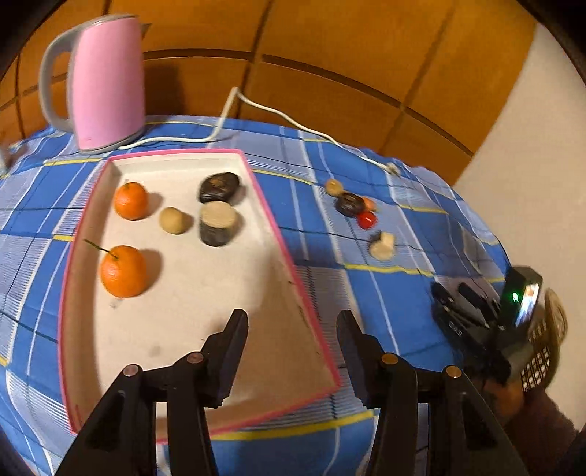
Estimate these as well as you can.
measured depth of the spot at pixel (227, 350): 78 millimetres
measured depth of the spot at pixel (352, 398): 151 millimetres
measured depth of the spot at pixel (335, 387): 128 millimetres
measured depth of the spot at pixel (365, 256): 266 millimetres
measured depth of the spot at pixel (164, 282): 166 millimetres
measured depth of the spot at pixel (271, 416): 107 millimetres
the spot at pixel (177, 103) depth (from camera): 370 millimetres
